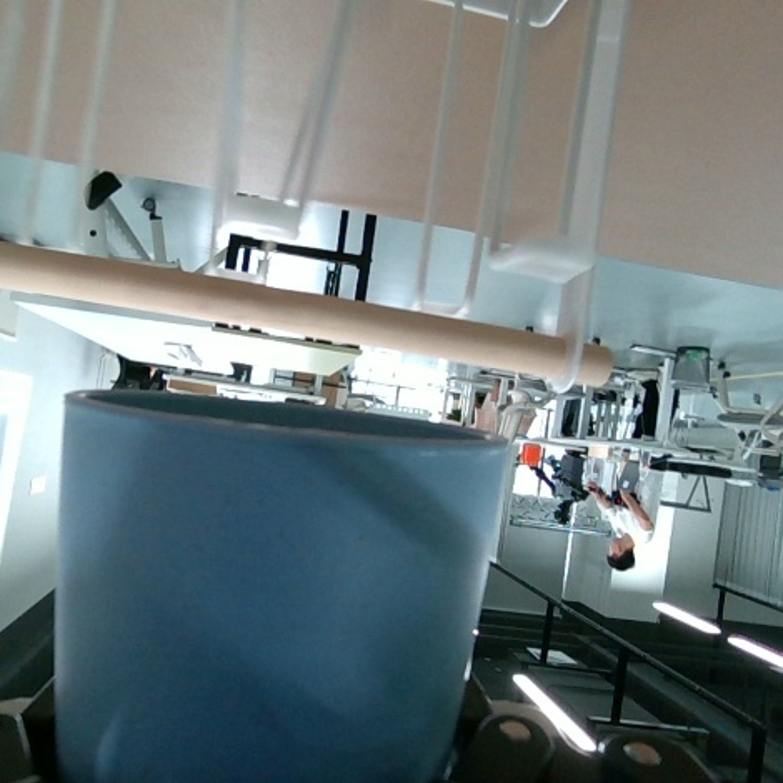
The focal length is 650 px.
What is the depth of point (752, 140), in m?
0.372
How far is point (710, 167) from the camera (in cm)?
41.0
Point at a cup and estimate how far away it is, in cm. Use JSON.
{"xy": [275, 600], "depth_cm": 8.4}
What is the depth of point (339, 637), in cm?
8.6
